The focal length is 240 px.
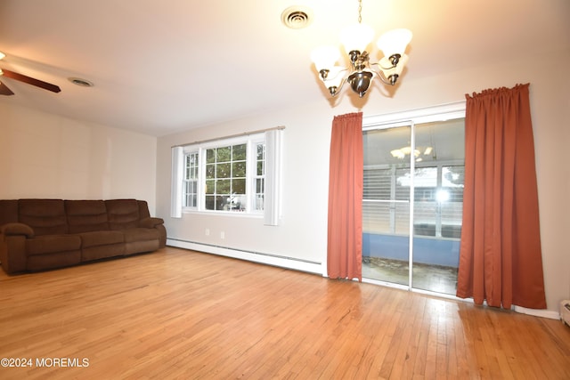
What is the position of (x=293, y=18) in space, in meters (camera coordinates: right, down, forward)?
(0.07, -1.36, 1.91)

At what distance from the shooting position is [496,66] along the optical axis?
255 centimetres

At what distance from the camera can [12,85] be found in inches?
124

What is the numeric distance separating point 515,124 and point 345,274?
247cm

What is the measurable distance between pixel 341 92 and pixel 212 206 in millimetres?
3296

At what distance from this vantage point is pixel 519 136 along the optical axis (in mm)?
2391

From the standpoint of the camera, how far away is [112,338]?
1.88 metres

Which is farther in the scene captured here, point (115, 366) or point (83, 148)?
point (83, 148)

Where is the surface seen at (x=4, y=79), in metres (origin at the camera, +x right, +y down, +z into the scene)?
(-3.45, -1.36, 2.98)

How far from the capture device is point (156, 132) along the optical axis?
5469 mm

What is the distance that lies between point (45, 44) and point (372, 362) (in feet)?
12.9

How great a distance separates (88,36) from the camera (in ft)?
7.14

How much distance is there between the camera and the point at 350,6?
179 cm

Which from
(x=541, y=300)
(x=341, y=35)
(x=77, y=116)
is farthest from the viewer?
(x=77, y=116)

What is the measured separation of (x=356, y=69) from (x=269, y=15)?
2.88ft

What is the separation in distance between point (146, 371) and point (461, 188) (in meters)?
3.66

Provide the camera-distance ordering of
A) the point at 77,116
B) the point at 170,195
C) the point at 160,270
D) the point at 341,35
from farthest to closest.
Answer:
1. the point at 170,195
2. the point at 77,116
3. the point at 160,270
4. the point at 341,35

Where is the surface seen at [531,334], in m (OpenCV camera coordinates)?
(2.08, 1.22, 2.04)

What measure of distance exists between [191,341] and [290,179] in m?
2.53

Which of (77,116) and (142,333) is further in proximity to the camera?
(77,116)

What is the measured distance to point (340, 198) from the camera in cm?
330

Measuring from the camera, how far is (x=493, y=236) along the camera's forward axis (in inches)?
96.0
